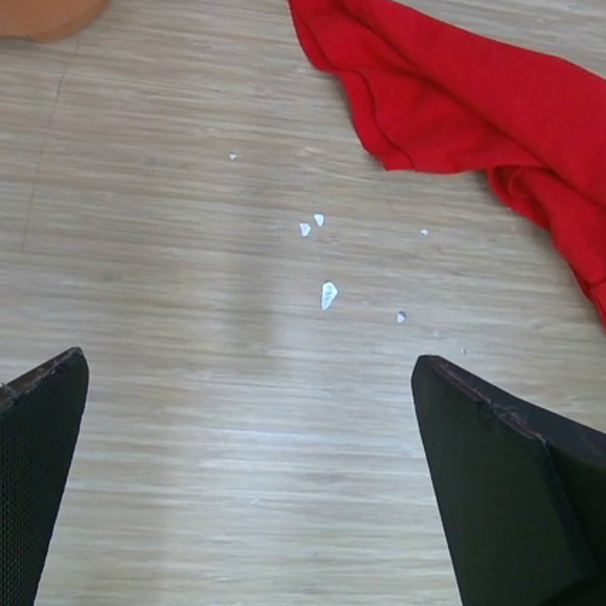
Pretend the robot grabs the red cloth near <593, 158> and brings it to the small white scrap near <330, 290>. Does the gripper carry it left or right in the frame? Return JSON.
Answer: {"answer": "left"}
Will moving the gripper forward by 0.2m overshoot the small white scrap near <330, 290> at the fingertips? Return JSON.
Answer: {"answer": true}
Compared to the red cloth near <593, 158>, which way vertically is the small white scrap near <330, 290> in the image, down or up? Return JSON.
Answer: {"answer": "down"}
